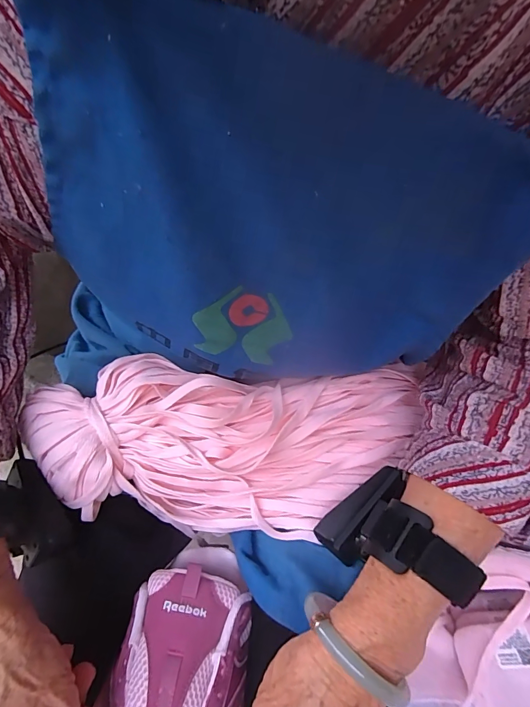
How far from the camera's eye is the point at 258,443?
0.277m

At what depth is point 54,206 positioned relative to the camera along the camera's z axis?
22.2cm

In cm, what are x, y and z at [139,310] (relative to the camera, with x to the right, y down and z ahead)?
(-8.8, -2.8, 27.3)

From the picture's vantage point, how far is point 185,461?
273 millimetres

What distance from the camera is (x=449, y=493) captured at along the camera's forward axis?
20.3 centimetres

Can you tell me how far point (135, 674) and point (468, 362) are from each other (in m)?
0.286

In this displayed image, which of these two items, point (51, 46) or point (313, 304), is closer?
point (51, 46)

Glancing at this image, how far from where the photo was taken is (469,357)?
9.41 inches

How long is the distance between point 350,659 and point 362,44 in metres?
0.259

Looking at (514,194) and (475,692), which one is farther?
(475,692)

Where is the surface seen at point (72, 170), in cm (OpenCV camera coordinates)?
(-9.6, -8.9, 19.7)

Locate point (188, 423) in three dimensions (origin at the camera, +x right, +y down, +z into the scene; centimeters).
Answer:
(-5.6, 5.3, 27.8)

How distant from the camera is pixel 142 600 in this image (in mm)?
259

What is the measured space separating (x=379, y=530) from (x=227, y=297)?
162 millimetres

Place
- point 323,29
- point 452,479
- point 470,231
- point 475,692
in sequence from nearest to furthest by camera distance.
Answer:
point 323,29 < point 470,231 < point 452,479 < point 475,692

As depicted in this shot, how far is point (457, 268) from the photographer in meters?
0.179

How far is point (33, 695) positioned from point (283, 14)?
12.24 inches

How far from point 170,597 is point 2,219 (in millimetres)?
265

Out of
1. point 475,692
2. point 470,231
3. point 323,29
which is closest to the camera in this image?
point 323,29

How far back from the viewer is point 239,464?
10.60 inches

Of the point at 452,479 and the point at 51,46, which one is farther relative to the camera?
the point at 452,479

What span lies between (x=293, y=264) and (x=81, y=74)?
0.119 metres

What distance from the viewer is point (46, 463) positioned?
0.855ft
